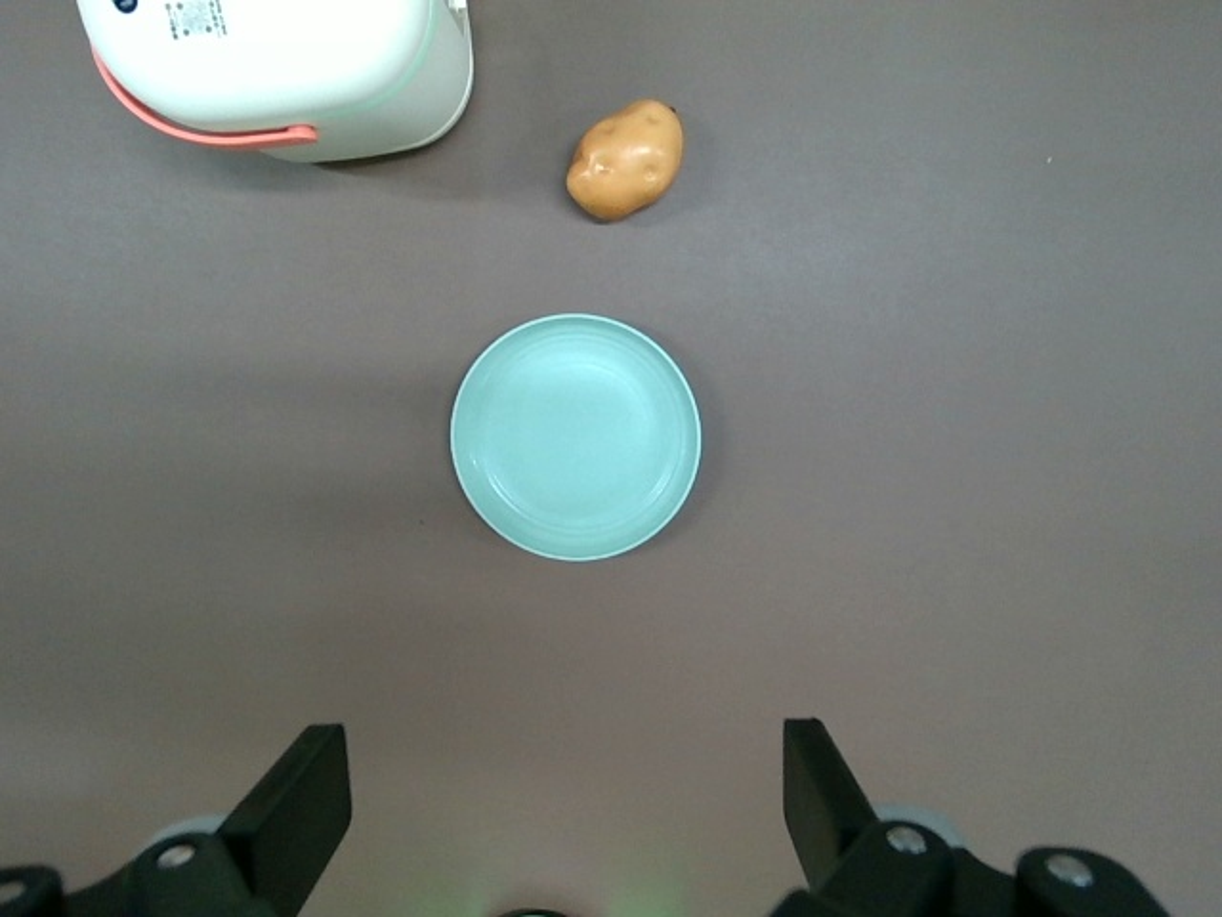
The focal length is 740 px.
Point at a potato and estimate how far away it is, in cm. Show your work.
Pixel: (625, 161)
Endpoints: (569, 193), (680, 132)
Size in the image = √((680 - 569)² + (193 - 132)²) = 127 px
Real size ≈ 8.9 cm
Distance = focal length · real size / size in the image = 740 · 8.9 / 127 = 51.9 cm
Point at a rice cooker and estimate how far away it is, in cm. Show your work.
Pixel: (302, 81)
Endpoints: (104, 81), (472, 81)
Size in the image = 472 - 104 = 368 px
Real size ≈ 21.9 cm
Distance = focal length · real size / size in the image = 740 · 21.9 / 368 = 44.0 cm
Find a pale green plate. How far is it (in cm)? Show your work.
Pixel: (575, 428)
Endpoints: (451, 438), (699, 438)
Size in the image = 699 - 451 = 248 px
Real size ≈ 19.9 cm
Distance = focal length · real size / size in the image = 740 · 19.9 / 248 = 59.4 cm
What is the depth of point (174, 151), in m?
0.570
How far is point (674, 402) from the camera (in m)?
0.584
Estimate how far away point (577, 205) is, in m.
0.574
